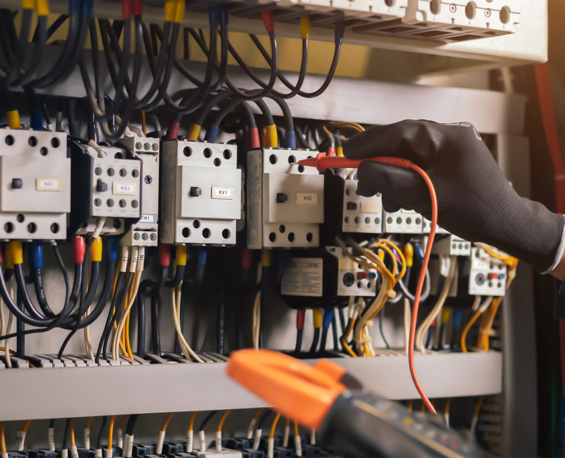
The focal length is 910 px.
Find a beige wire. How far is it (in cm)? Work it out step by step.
Pixel: (436, 307)
Edges: (417, 348), (456, 257)
Size in the image = sqrt((456 - 417)^2 + (348 - 257)^2) = 99 px
Actual size ≈ 8.5 cm
Depth = focal length * actual size / size in the image = 910 * 8.5 / 99 = 78.1 cm
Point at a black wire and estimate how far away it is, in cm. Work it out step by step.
Pixel: (381, 327)
Edges: (382, 306), (387, 348)
Size in the image = sqrt((387 - 382)^2 + (348 - 306)^2) = 42 px
Actual size ≈ 3.7 cm
Depth = focal length * actual size / size in the image = 910 * 3.7 / 42 = 80.2 cm
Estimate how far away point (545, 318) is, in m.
0.843
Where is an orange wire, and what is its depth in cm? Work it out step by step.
Pixel: (420, 285)
Edges: (426, 406), (428, 177)
Size in the image = sqrt((428 - 426)^2 + (406 - 177)^2) = 229 px
Actual size ≈ 15.1 cm
Depth = focal length * actual size / size in the image = 910 * 15.1 / 229 = 60.0 cm
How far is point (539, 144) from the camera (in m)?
0.868
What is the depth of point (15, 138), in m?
0.615
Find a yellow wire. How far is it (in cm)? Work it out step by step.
Pixel: (467, 331)
Edges: (461, 349), (477, 311)
Size in the image = sqrt((477 - 461)^2 + (349 - 311)^2) = 41 px
Actual size ≈ 3.6 cm
Depth = focal length * actual size / size in the image = 910 * 3.6 / 41 = 79.9 cm
